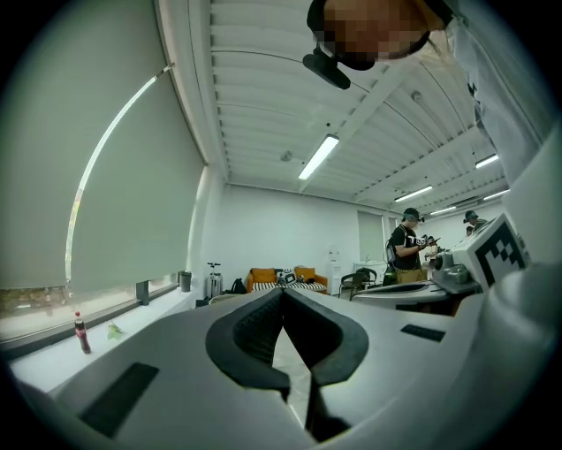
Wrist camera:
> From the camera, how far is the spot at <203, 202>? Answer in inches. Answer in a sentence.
The spot at <203, 202> appears at a camera distance of 86.6 in.
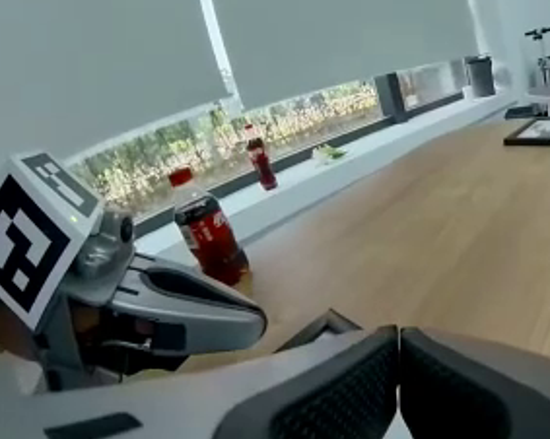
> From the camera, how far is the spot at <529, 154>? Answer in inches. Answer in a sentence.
The spot at <529, 154> appears at a camera distance of 15.4 in.
